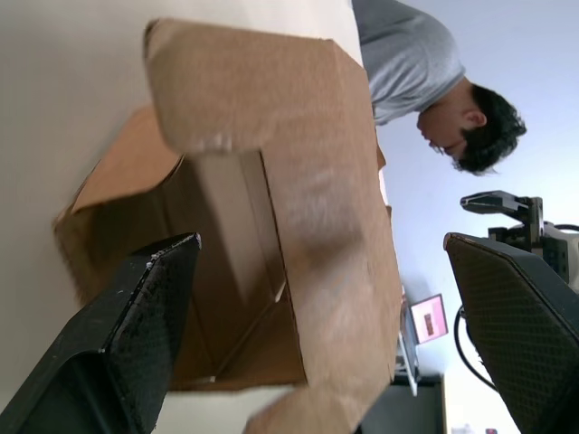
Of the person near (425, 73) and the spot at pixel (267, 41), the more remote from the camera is the person near (425, 73).
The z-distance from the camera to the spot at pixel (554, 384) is 0.061 meters.
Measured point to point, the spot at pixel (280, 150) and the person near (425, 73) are 0.923 meters apart.
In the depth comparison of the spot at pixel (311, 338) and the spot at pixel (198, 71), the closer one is the spot at pixel (198, 71).
